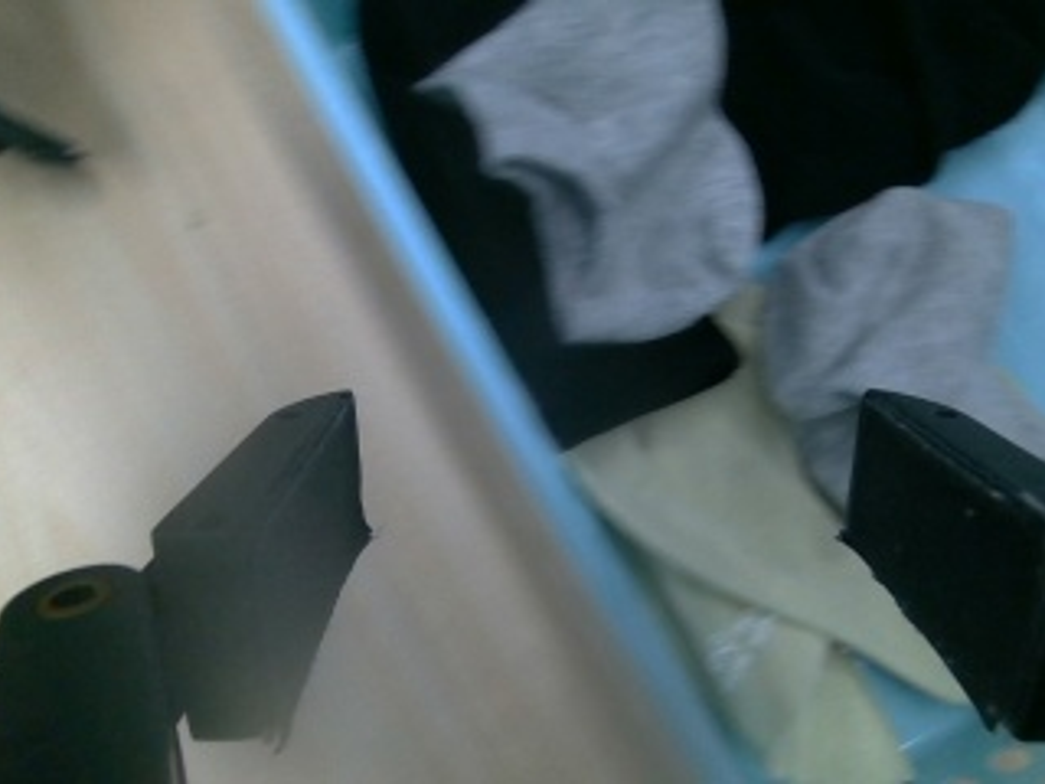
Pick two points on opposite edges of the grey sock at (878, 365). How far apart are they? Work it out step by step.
Physical size ≈ 6.0 cm
Edges: (776, 399), (993, 329)
Apparent size = √((993 − 776)² + (399 − 329)²) = 228 px
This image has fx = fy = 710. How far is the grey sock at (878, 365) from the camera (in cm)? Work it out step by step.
Depth = focal length × physical size / apparent size = 710 × 6.0 / 228 = 18.7 cm
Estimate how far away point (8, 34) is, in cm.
23.0
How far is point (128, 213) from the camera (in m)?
0.22
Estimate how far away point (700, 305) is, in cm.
17.8
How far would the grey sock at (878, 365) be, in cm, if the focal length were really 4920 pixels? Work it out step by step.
Depth = focal length × physical size / apparent size = 4920 × 6.0 / 228 = 129.5 cm
